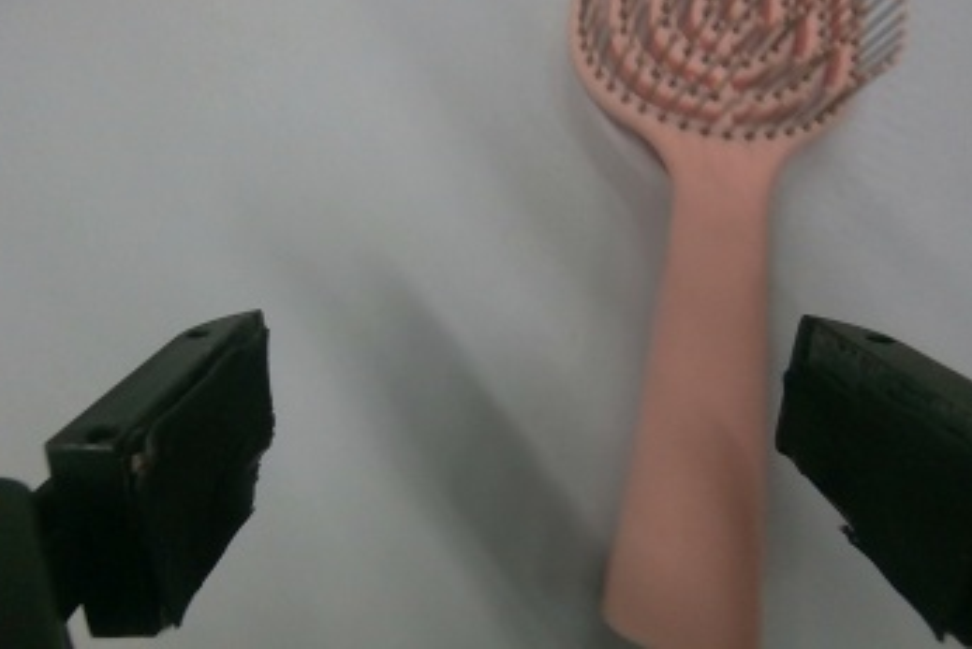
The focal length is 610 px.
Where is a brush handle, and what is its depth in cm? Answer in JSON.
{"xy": [684, 568], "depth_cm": 11.4}
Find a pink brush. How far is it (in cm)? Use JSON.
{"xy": [726, 60], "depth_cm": 14.0}
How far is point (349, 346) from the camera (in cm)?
15.0
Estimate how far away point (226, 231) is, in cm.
15.6
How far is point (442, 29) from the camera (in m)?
0.16
